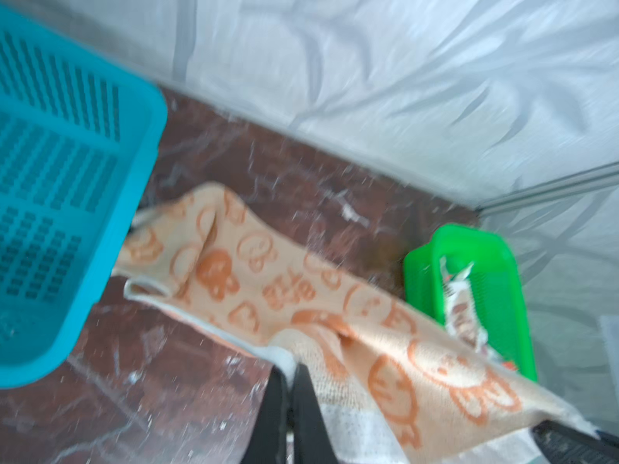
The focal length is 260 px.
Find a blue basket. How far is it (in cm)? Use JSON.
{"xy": [43, 126], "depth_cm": 29.9}
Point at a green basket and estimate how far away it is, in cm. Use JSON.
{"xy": [466, 245], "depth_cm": 53.9}
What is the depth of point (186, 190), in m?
0.36
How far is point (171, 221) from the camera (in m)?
0.31
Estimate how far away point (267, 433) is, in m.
0.06
